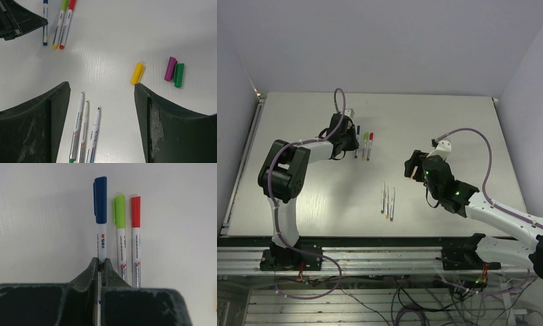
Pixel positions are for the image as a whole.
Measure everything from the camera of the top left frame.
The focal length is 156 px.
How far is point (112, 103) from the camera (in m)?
0.294
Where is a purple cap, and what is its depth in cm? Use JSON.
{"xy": [171, 68], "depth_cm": 26.7}
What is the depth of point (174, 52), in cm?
28.0
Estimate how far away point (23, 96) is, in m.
0.364
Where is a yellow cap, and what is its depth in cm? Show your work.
Pixel: (137, 73)
Edges: (134, 84), (141, 63)
Apparent size = √((141 - 134)² + (84 - 63)²) = 22 px
Physical size ≈ 4.2 cm
Depth = focal length × physical size / apparent size = 156 × 4.2 / 22 = 29.8 cm
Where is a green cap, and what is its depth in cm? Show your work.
Pixel: (179, 75)
Edges: (177, 87), (180, 63)
Apparent size = √((180 - 177)² + (87 - 63)²) = 24 px
Physical size ≈ 4.0 cm
Depth = focal length × physical size / apparent size = 156 × 4.0 / 24 = 26.0 cm
